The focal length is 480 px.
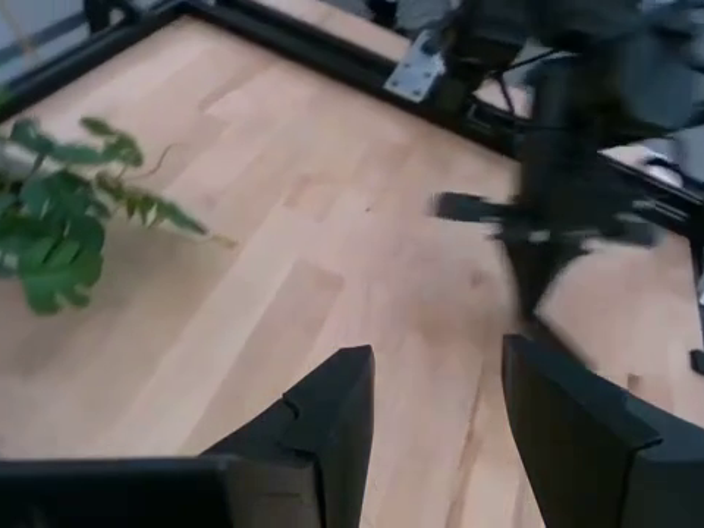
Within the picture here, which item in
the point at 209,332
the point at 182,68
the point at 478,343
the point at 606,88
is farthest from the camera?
the point at 182,68

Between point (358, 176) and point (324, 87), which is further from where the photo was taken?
point (324, 87)

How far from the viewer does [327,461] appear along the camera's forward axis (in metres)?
0.06

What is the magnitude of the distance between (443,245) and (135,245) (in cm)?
28.7

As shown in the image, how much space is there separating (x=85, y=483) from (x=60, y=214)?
1.056 ft

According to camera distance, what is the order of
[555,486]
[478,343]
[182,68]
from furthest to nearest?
[182,68] → [478,343] → [555,486]

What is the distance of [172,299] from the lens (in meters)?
0.39

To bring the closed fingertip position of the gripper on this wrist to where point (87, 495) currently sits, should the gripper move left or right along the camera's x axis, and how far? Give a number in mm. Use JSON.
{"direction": "left", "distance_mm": 39}

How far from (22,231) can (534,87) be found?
0.36 metres

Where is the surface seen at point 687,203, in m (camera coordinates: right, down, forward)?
(0.446, -0.081, 0.593)

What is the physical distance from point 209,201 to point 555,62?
0.32 meters

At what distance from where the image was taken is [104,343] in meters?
0.36

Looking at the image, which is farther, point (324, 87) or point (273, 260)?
point (324, 87)

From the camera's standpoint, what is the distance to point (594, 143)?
326mm

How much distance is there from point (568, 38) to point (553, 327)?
0.26 meters

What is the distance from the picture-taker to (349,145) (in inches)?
21.80

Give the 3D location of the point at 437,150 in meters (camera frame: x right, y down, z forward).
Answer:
(0.108, -0.142, 0.587)

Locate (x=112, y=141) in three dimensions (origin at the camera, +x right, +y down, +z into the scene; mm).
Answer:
(-187, -96, 387)

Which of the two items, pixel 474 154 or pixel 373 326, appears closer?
pixel 373 326

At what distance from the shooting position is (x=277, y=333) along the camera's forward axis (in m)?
0.39

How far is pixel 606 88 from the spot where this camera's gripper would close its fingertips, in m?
0.26

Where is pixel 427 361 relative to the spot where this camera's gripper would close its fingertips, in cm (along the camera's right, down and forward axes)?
(4.7, 6.4, 29.5)

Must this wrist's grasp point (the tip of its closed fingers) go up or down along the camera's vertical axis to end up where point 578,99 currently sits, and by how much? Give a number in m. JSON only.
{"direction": "up", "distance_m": 0.134}

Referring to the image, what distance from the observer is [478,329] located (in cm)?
43.4

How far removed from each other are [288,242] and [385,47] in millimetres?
410

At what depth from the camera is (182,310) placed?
38.8cm

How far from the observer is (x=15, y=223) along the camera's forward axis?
292mm
